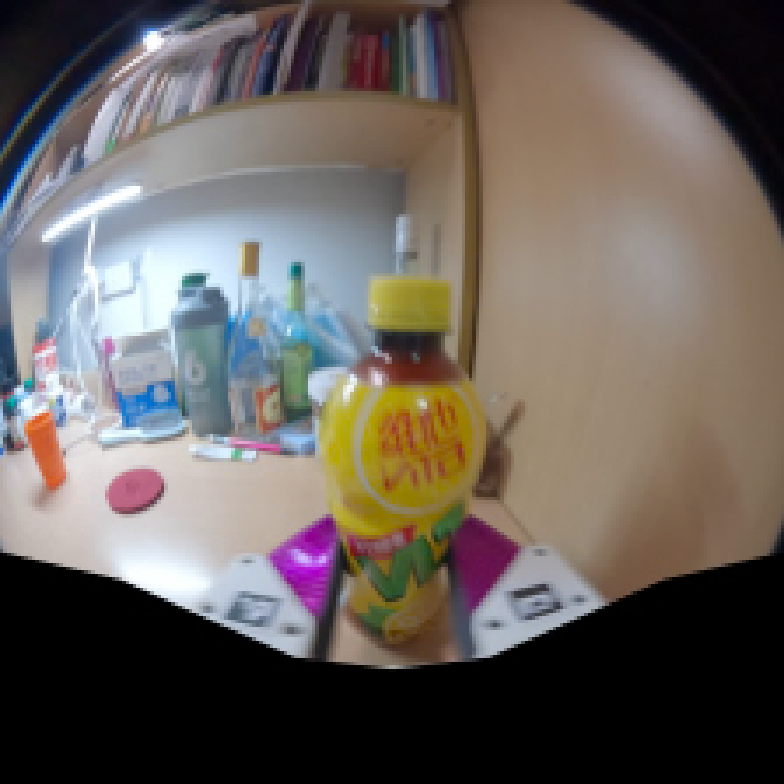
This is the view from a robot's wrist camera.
The breadth of the bottle at pixel column 404, row 435 is about 4.8 centimeters.
Measured from the camera, the bottle at pixel column 404, row 435 is 8.1 centimeters away.
